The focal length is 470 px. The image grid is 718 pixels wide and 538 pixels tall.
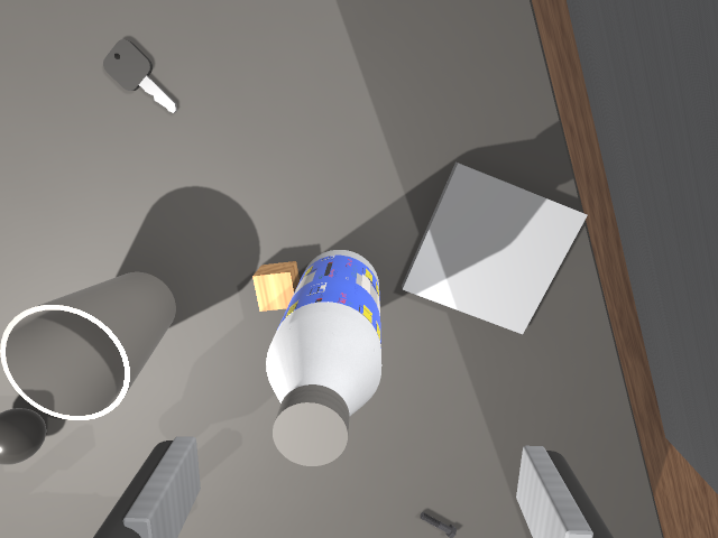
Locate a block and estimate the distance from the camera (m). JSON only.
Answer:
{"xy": [276, 285], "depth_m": 0.323}

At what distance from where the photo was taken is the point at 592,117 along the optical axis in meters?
1.012

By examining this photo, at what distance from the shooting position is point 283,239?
340mm

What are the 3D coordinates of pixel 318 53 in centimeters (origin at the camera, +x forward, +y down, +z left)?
(30.2, -14.0, 2.6)

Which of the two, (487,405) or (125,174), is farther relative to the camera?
(487,405)

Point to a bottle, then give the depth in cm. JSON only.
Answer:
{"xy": [325, 356], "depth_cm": 20.8}

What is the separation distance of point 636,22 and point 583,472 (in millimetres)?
715

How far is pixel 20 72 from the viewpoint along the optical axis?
31.1cm

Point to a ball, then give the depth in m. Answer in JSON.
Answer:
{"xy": [20, 435], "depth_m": 0.360}

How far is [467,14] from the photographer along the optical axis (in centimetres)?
29.2

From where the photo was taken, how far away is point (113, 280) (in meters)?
0.321

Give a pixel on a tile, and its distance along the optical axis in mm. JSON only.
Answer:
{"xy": [491, 249], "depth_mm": 328}

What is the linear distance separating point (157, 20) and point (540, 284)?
1.022ft

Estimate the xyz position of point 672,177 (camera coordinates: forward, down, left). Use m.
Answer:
(0.801, -0.157, -0.538)

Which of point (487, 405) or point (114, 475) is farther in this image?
point (114, 475)

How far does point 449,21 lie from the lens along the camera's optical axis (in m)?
0.294

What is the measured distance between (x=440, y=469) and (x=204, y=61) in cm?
36.2

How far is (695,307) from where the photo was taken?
2.875 ft

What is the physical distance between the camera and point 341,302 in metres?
0.245

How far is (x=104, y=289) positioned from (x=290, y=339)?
15.1cm

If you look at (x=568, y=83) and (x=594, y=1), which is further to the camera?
(x=568, y=83)

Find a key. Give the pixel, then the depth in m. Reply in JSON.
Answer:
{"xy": [135, 72], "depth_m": 0.305}

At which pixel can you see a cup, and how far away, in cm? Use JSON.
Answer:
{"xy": [80, 352], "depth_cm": 32.1}
